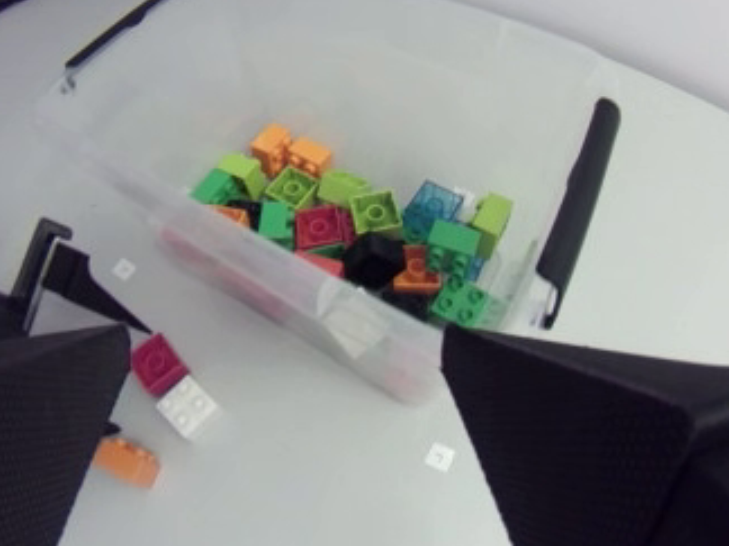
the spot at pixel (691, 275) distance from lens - 36.6 centimetres
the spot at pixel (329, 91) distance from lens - 34.8 centimetres
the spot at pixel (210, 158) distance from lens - 38.9 centimetres
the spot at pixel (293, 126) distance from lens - 39.8 centimetres
